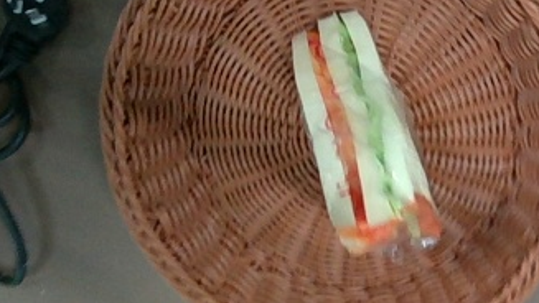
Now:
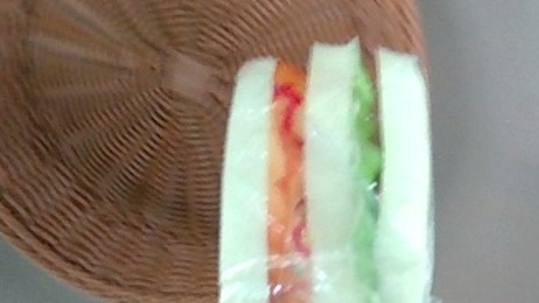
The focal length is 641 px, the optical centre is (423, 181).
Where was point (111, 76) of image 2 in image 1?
[271, 130]
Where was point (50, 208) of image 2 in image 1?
[206, 252]
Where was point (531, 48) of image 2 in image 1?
out of view
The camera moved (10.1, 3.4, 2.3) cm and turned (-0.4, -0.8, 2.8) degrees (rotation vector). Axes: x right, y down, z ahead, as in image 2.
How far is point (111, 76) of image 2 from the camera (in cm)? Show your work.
In image 1: (271, 130)
Lens distortion: small
With the camera's turn undone = (271, 130) rotated by (0.4, 0.8, -2.8) degrees = (278, 133)
Parallax in x = 278 - 111 = 167 px
Pixels from centre = 278 - 423 = -145 px
Depth = (focal length * move right - pixels from centre * move ahead) / parallax = (641 * 10.1 - (-145) * 2.3) / 167 = (6474.1 - (-333.5)) / 167 = 6807.6 / 167 = 40.8 cm
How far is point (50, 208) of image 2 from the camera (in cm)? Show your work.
In image 1: (206, 252)
Lens distortion: small
With the camera's turn undone = (206, 252) rotated by (0.4, 0.8, -2.8) degrees = (220, 257)
Parallax in x = 220 - 50 = 170 px
Pixels from centre = 220 - 423 = -203 px
Depth = (focal length * move right - pixels from centre * move ahead) / parallax = (641 * 10.1 - (-203) * 2.3) / 170 = (6474.1 - (-466.9)) / 170 = 6941 / 170 = 40.8 cm
